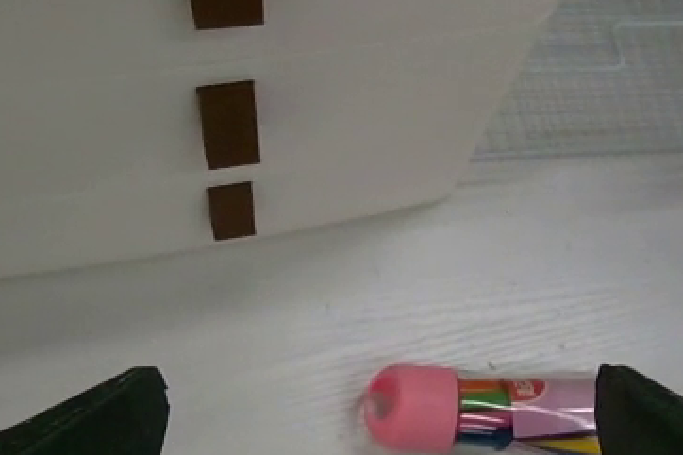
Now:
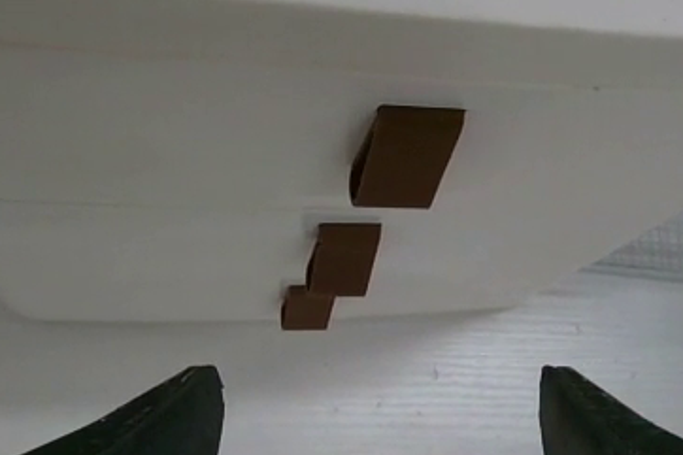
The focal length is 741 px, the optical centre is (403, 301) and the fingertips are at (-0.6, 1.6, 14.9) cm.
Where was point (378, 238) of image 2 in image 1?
[252, 94]
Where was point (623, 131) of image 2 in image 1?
out of view
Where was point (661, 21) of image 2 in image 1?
out of view
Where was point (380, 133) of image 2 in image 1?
out of view
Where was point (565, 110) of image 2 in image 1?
out of view
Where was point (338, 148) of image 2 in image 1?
out of view
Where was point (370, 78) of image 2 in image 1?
out of view
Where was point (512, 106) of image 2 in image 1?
out of view
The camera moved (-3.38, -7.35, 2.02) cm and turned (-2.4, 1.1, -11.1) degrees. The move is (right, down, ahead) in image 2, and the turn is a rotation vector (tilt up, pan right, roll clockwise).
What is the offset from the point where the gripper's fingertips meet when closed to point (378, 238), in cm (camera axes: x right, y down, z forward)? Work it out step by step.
Match in image 1: (252, 94)
Lens distortion: small
Corrected for the turn = (252, 94) rotated by (2.4, -1.1, 11.1) degrees = (282, 32)
Parallax in y = 32 − 238 = -206 px
Pixels from centre = 32 − 301 = -269 px
Depth = (focal length × move down − pixels from centre × move ahead) / parallax = (741 × (-7.35) − (-269) × 2.02) / (-206) = (-5446.35 − (-543.38)) / (-206) = -4902.97 / (-206) = 23.8 cm
Right of the camera = (x − centre x) × depth / focal length = (378 − 403) × 23.8 / 741 = -0.8 cm
Down from the camera = (y − centre y) × depth / focal length = (238 − 301) × 23.8 / 741 = -2.0 cm
From the fingertips = (right, down, depth) − fingertips = (-0.8, -2.0, 23.8) − (-0.6, 1.6, 14.9) = (-0.2, -3.6, 8.9) cm
Between the fingers? no
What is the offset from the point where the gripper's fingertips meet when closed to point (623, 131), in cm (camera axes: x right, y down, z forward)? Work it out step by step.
Match in image 1: out of view, so can't triangulate
Depth by eye ≈ 18.6 cm
Right of the camera = (x − centre x) × depth / focal length = (623 − 403) × 18.6 / 741 = 5.5 cm
Down from the camera = (y − centre y) × depth / focal length = (131 − 301) × 18.6 / 741 = -4.3 cm
From the fingertips = (right, down, depth) − fingertips = (5.5, -4.3, 18.6) − (-0.6, 1.6, 14.9) = (6.1, -5.9, 3.7) cm
Between the fingers? no
